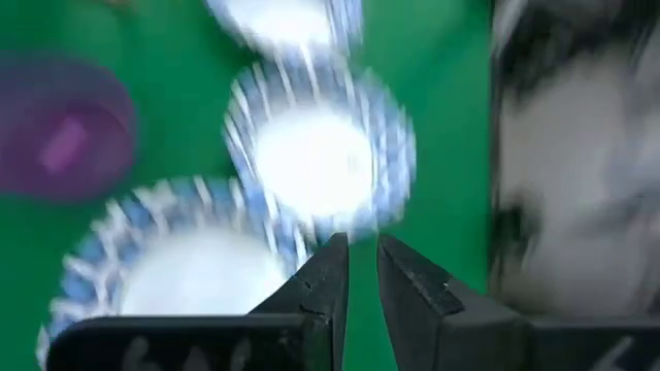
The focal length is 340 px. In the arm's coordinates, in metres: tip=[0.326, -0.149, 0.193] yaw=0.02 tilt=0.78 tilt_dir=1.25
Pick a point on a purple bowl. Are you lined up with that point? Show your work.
Purple bowl: at (67, 124)
Spot straight below the gripper: (273, 291)
Error right in the image ≈ -0.181 m
Error up in the image ≈ 0.130 m
Image right, in the arm's axes = (cos(yaw), sin(yaw)) = (cos(0.02), sin(0.02)) = (1.000, 0.020)
Image up, in the arm's axes = (-sin(yaw), cos(yaw)) = (-0.020, 1.000)
Move = error right · image right + error up · image up = -0.181 · (1.000, 0.020) + 0.130 · (-0.020, 1.000) = (-0.184, 0.126) m
Goal = tip + move = (0.326, -0.149) + (-0.184, 0.126) = (0.142, -0.023) m
Distance to move = √((-0.184)² + 0.126²) = 0.223 m
Lined up (within 0.02 m)? 0.223 ≥ 0.02, so no
